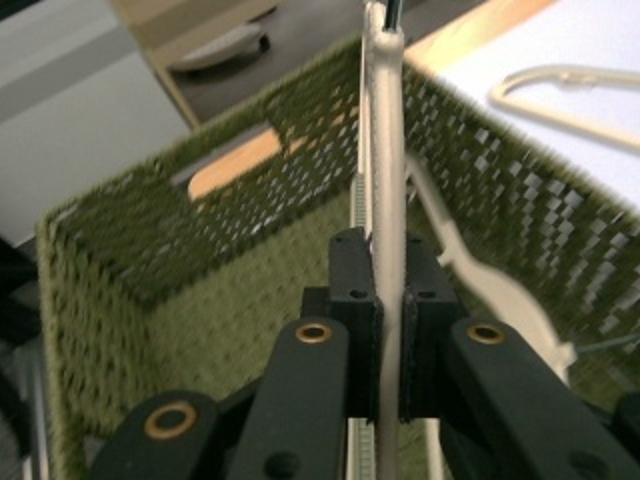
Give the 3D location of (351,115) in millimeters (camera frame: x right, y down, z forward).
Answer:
(25, -100, 347)

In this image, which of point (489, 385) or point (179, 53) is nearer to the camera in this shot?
point (489, 385)

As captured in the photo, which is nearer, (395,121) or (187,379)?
(395,121)

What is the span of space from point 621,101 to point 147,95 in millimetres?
1256

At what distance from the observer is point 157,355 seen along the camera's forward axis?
33.3 cm

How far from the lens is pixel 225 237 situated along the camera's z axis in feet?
1.181

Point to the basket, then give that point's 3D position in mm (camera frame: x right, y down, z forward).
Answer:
[157, 235], at (-122, -4, 328)

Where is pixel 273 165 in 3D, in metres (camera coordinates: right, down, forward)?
(-0.036, -0.059, 0.340)

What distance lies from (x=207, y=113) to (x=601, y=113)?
154.0cm

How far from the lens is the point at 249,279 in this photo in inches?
13.93

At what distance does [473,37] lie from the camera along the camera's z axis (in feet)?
1.665

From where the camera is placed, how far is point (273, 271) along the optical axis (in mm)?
352

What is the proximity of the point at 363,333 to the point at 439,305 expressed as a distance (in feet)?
0.048

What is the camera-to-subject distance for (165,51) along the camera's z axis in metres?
1.289

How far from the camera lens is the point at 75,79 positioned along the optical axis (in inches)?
46.53

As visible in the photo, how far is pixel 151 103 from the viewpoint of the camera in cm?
132.1

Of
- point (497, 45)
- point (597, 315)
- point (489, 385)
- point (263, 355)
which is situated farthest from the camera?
point (497, 45)

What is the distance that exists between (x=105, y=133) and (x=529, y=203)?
134.3 centimetres
